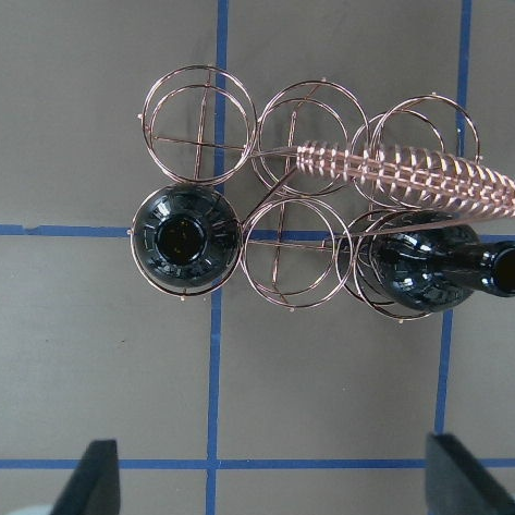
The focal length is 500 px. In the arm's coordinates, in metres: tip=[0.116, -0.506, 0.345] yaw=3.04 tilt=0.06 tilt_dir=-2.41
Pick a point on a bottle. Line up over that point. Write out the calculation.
Bottle: pixel (428, 271)
Going straight down, the gripper lands at: (231, 301)
Error right in the image ≈ 0.122 m
Error up in the image ≈ 0.042 m
Image right, in the arm's axes = (cos(yaw), sin(yaw)) = (cos(3.04), sin(3.04)) = (-0.995, 0.101)
Image up, in the arm's axes = (-sin(yaw), cos(yaw)) = (-0.101, -0.995)
Move = error right × image right + error up × image up = 0.122 × (-0.995, 0.101) + 0.042 × (-0.101, -0.995) = (-0.126, -0.029) m
Goal = tip + move = (0.116, -0.506) + (-0.126, -0.029) = (-0.010, -0.535) m
Distance to move = √((-0.126)² + (-0.029)²) = 0.129 m
Lined up before the move (within 0.02 m)? 0.129 ≥ 0.02, so no
